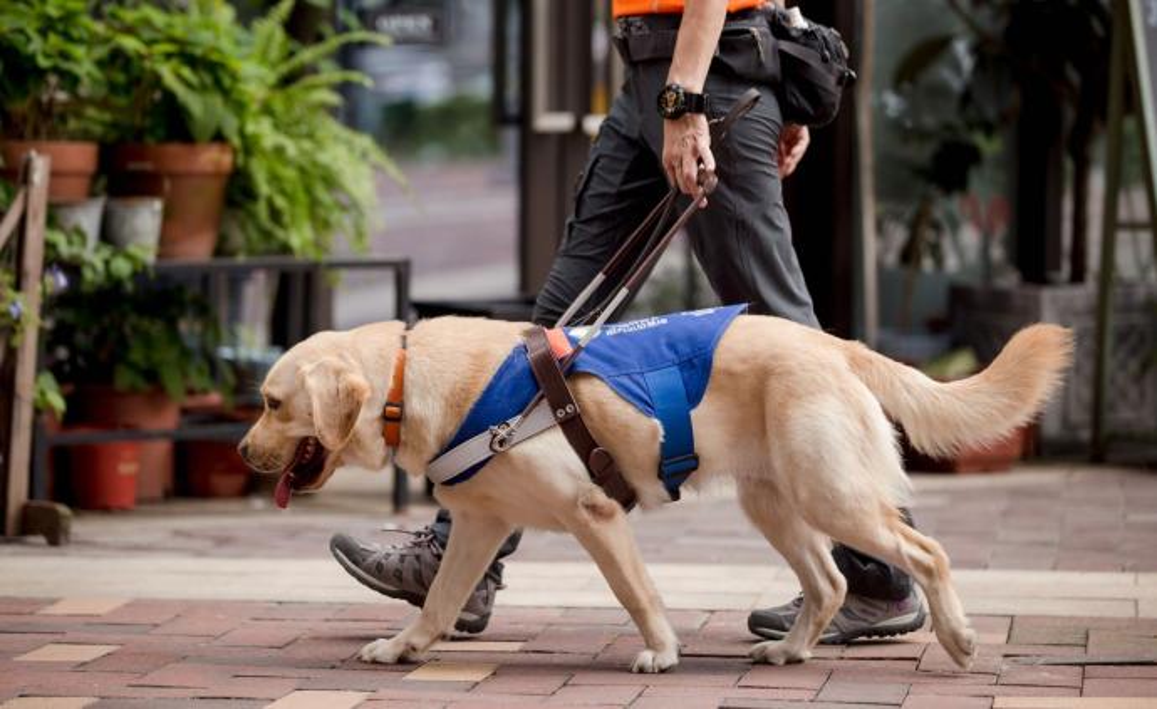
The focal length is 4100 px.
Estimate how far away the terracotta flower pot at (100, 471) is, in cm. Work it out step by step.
Endpoints: (69, 474), (139, 474)
Actual size: about 23.8 cm
Size in pixels = 139 - 69 = 70 px
Depth = focal length * actual size / size in pixels = 4100 * 23.8 / 70 = 1394.0 cm
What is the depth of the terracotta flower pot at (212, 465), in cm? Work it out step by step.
Endpoints: (183, 473), (251, 474)
Actual size: about 24.6 cm
Size in pixels = sqrt((251 - 183)^2 + (474 - 473)^2) = 68 px
Depth = focal length * actual size / size in pixels = 4100 * 24.6 / 68 = 1483.2 cm
